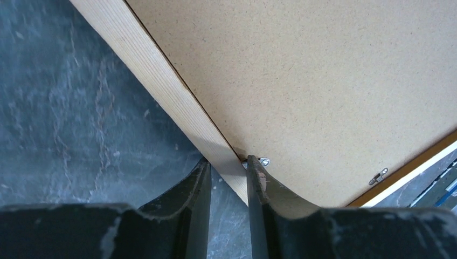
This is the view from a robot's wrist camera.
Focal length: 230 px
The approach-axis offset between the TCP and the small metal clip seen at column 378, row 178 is 3.2cm.
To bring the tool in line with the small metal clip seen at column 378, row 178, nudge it right.
